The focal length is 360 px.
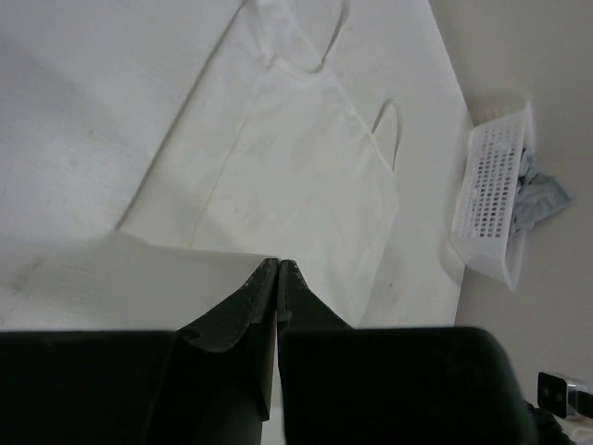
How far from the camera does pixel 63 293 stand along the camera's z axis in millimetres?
199

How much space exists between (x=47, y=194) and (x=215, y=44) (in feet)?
0.505

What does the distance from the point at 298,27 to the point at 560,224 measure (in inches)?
31.17

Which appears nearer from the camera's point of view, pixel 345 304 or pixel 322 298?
pixel 322 298

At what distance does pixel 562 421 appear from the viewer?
1.238ft

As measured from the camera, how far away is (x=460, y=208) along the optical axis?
28.73 inches

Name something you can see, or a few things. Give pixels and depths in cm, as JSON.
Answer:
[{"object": "shirt", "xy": [296, 168], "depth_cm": 34.2}, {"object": "basket", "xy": [491, 199], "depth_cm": 68.6}]

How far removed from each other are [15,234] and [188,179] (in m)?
0.107

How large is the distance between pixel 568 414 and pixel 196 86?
0.480m

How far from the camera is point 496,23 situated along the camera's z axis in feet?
1.905

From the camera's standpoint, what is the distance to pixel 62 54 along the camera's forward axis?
189 mm

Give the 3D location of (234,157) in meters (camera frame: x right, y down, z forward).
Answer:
(-0.043, -0.055, 0.284)

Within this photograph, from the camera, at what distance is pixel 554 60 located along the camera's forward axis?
0.612 meters

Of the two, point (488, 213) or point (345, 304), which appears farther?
point (488, 213)

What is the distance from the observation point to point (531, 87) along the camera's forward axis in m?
0.682

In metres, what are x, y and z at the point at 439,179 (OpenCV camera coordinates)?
(0.271, -0.087, 0.649)

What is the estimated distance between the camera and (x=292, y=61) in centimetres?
32.4

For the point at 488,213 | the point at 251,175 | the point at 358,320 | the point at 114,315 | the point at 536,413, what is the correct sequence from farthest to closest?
the point at 488,213 → the point at 358,320 → the point at 536,413 → the point at 251,175 → the point at 114,315
